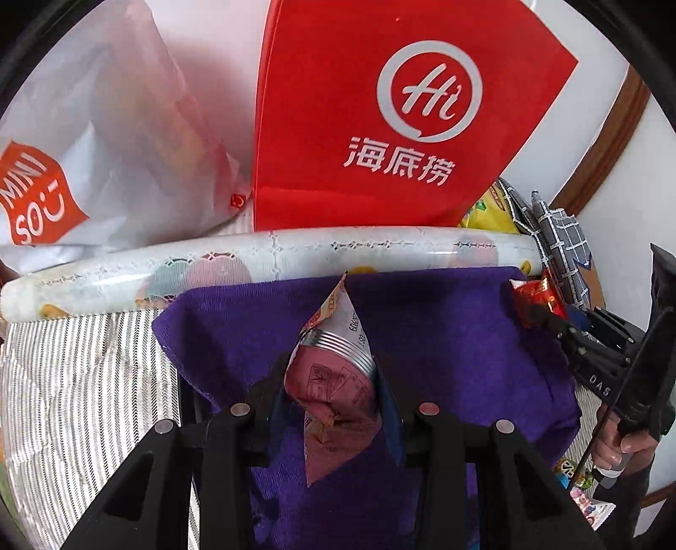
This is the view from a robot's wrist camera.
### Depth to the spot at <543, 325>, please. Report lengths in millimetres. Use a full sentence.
The camera is separated from the spot at <543, 325> by 166 millimetres.

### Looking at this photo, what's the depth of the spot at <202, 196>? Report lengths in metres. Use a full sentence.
In this image, the depth of the spot at <202, 196> is roughly 0.171 metres.

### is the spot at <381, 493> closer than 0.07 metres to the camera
No.

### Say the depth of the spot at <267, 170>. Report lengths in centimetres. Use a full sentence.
In this image, the depth of the spot at <267, 170> is roughly 16.9 centimetres.

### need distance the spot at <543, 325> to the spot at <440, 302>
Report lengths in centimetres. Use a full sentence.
Taking depth into account, the spot at <543, 325> and the spot at <440, 302> are 9.9 centimetres apart.

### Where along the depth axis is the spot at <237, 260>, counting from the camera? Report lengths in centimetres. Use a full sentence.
Measured from the camera, the spot at <237, 260> is 15.1 centimetres away.

